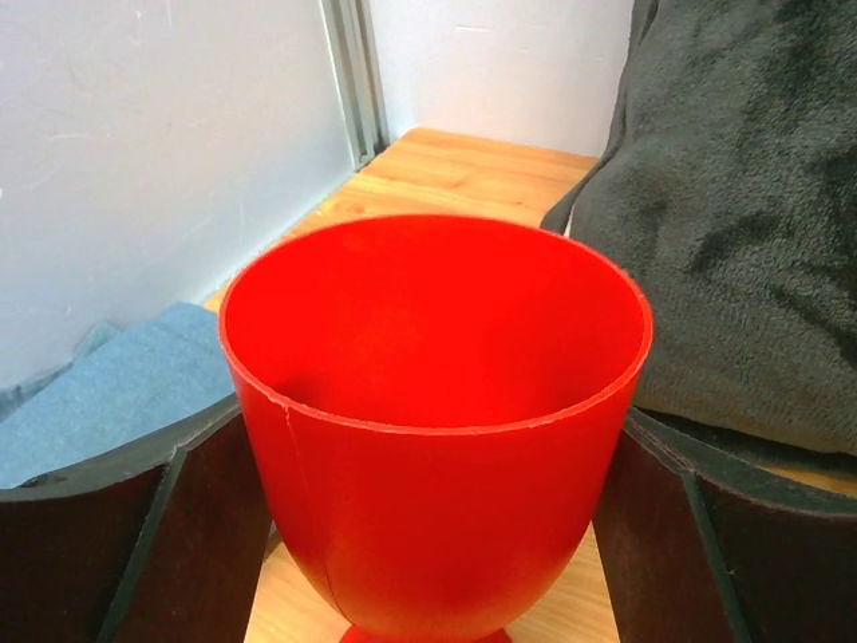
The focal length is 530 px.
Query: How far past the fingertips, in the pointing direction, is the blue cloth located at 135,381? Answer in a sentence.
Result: The remaining forward travel before the fingers are even with the blue cloth located at 135,381 is 8.3 cm.
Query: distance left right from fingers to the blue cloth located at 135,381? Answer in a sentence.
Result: Taken left-right from the claw, the blue cloth located at 135,381 is located 17.5 cm left.
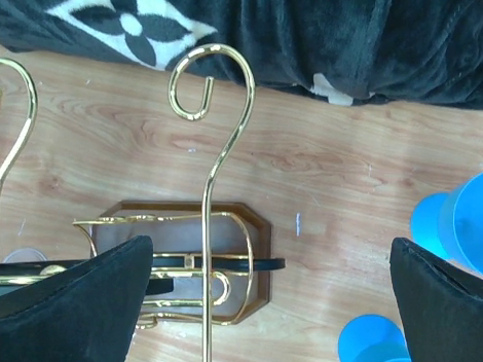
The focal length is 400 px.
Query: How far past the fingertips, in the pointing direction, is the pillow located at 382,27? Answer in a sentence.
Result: The remaining forward travel before the fingers are even with the pillow located at 382,27 is 18.8 cm.
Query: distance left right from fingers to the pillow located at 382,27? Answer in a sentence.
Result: Taken left-right from the claw, the pillow located at 382,27 is located 7.4 cm right.
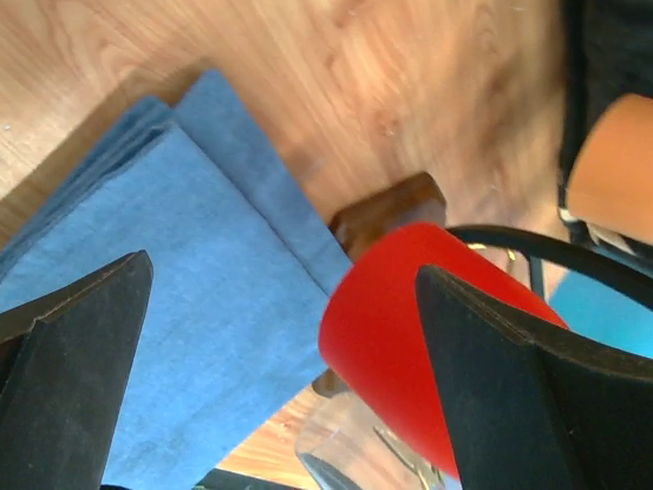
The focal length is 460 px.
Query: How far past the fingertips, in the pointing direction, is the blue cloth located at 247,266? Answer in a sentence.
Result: The remaining forward travel before the fingers are even with the blue cloth located at 247,266 is 6.4 cm.
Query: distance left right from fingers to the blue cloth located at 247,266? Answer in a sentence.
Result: Taken left-right from the claw, the blue cloth located at 247,266 is located 2.1 cm left.
